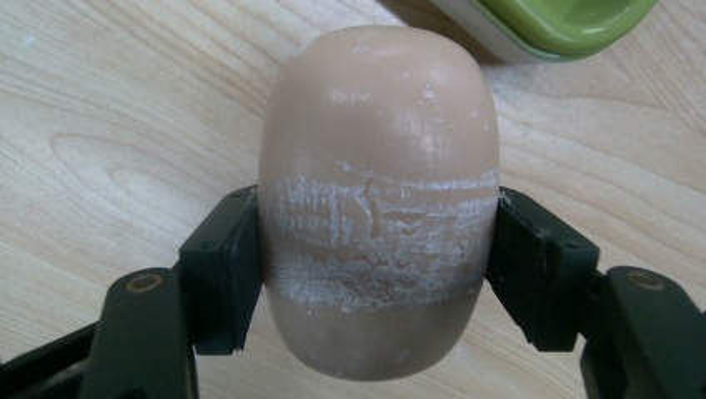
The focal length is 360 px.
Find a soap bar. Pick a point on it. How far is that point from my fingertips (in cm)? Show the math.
Where the fingertips would meet: at (381, 220), depth ≈ 11.2 cm
Soap bar: at (378, 172), depth ≈ 7.2 cm
Ahead = object depth − fingertip depth = 7.2 − 11.2 = -4.0 cm
Right of the fingertips ≈ -0.4 cm
Down from the fingertips ≈ -1.2 cm
Total distance = √(ahead² + right² + down²) = √((-4.0)² + (-0.4)² + (-1.2)²) = 4.2 cm
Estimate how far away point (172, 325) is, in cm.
5.6
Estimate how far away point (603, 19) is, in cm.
9.5
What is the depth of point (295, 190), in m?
0.076
